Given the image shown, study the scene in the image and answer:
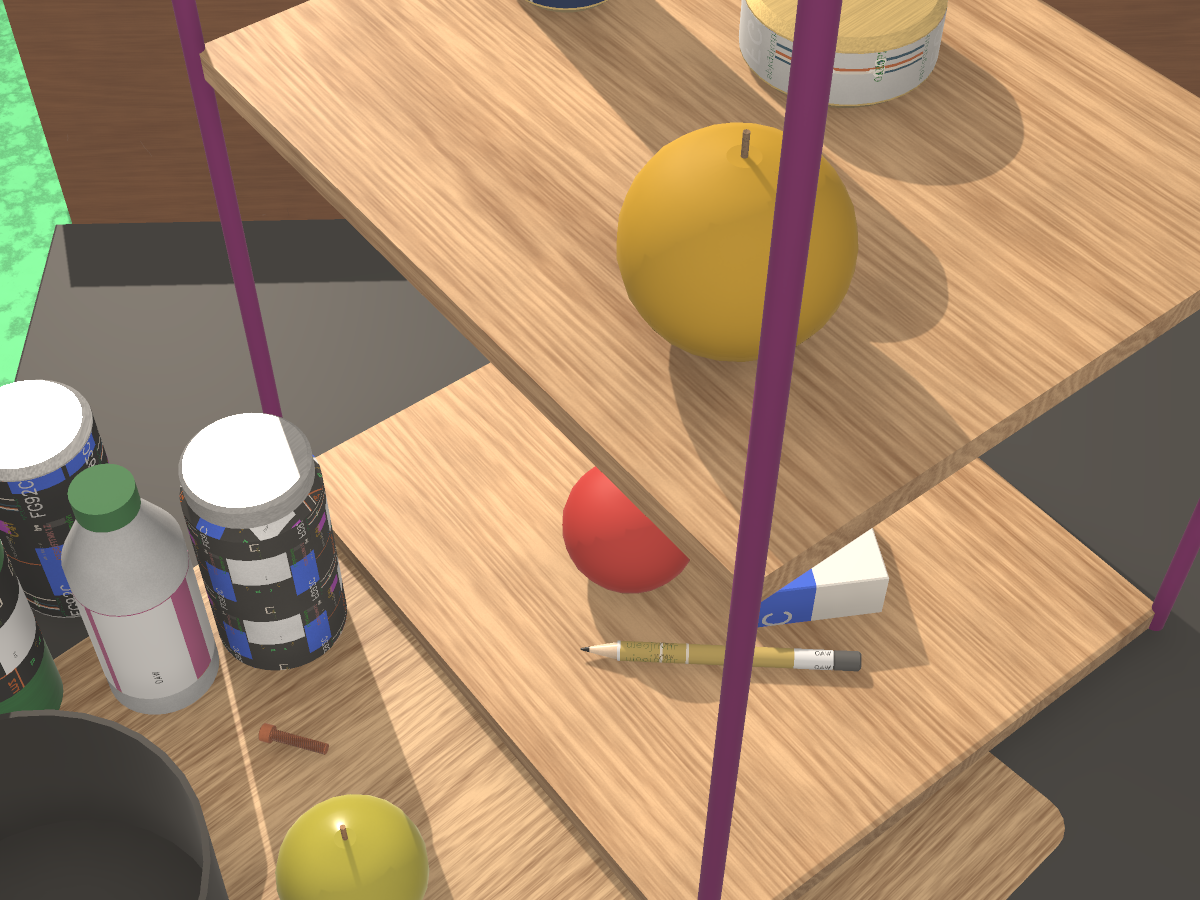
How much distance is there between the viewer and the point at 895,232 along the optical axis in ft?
2.11

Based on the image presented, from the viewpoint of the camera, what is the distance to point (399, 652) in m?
0.87

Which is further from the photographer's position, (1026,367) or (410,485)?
(410,485)

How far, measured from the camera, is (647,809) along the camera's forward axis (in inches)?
31.51

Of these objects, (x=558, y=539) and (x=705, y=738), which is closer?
(x=705, y=738)

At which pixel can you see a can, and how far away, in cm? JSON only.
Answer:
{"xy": [40, 481], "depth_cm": 80.2}

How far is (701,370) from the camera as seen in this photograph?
0.60 meters

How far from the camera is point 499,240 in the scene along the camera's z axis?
63.9cm

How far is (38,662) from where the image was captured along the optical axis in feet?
2.68

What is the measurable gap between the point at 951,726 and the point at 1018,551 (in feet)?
0.40

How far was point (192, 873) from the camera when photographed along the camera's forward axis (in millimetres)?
788

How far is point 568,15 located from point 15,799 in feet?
1.45

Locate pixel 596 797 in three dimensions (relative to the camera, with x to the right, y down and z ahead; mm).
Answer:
(-2, 168, 804)

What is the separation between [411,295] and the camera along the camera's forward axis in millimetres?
1049

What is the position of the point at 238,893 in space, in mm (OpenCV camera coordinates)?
(-170, 209, 786)

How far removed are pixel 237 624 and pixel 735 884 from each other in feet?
0.91

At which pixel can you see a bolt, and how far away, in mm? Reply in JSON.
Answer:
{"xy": [290, 739], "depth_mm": 832}

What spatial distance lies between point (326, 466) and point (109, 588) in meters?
0.19
